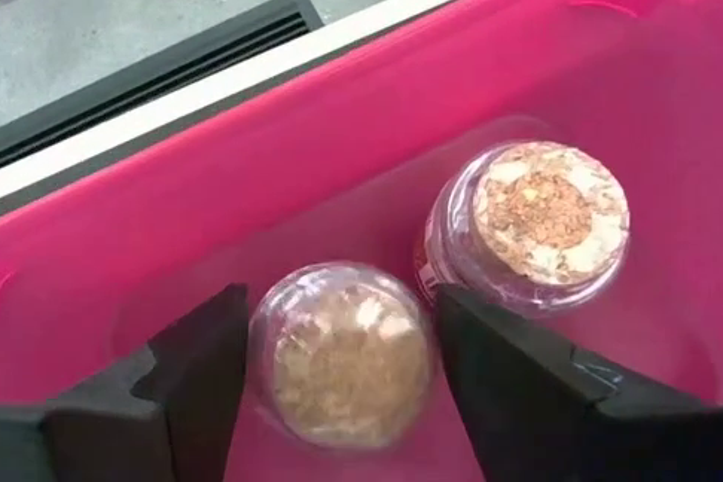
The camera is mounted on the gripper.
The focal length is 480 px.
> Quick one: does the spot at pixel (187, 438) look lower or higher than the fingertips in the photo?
Lower
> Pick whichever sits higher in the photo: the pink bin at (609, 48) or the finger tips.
The pink bin at (609, 48)
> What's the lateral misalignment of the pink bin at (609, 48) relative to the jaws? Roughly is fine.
Right by 7 cm
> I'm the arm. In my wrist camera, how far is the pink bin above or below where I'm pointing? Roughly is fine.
Up by 5 cm
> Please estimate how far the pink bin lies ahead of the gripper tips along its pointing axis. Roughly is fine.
3 cm
